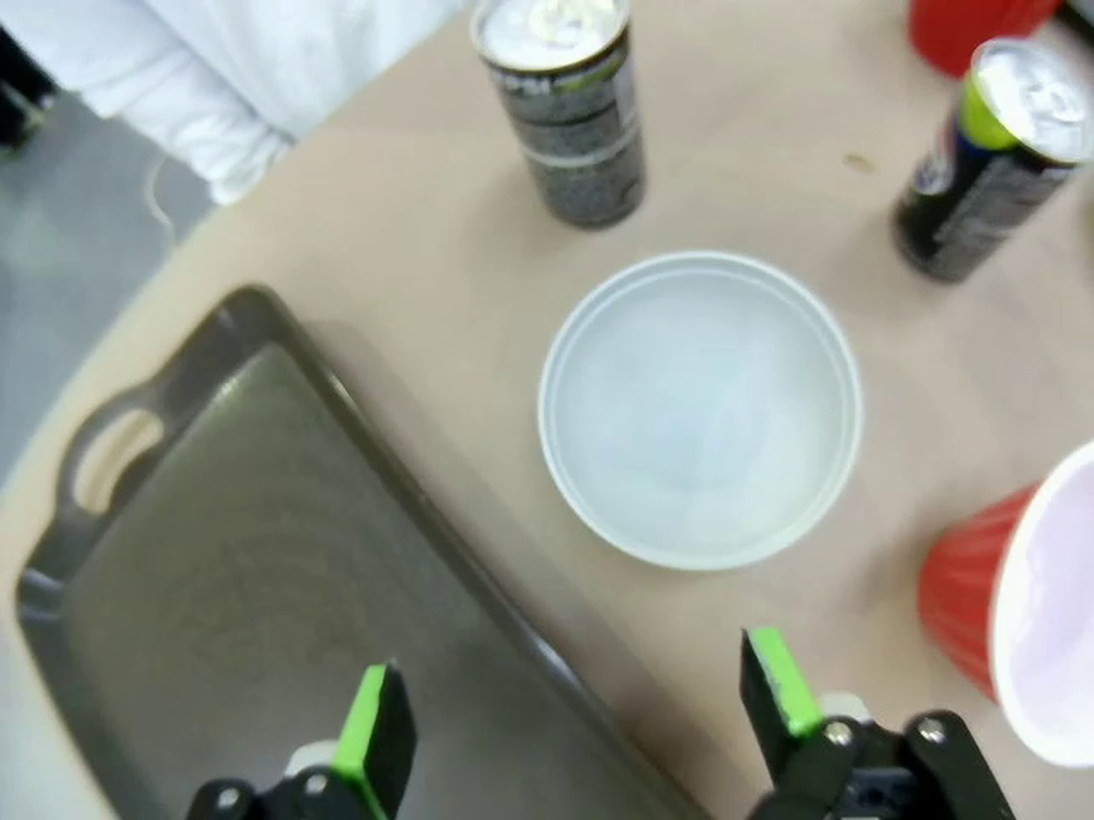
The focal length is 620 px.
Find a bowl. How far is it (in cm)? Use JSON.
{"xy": [701, 409], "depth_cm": 24.6}
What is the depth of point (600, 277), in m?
0.270
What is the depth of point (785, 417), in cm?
23.9
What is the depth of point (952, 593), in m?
0.171
